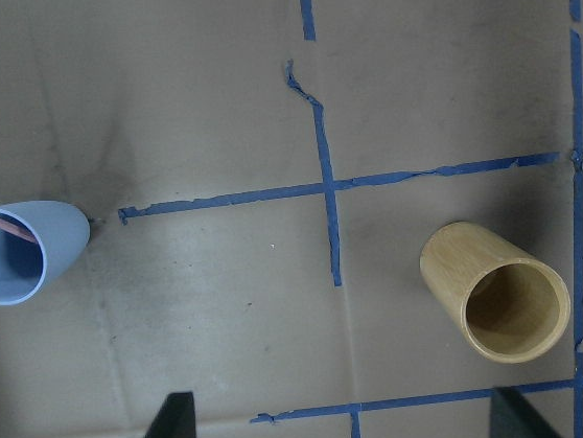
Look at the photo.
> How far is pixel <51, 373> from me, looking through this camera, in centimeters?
Estimated at 52cm.
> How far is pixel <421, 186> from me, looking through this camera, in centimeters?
Estimated at 46cm.
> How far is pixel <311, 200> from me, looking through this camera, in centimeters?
Estimated at 46cm.
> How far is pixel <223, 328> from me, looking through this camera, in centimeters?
Estimated at 50cm.
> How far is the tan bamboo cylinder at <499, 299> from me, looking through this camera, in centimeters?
Estimated at 44cm.
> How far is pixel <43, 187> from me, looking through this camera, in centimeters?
Estimated at 48cm.
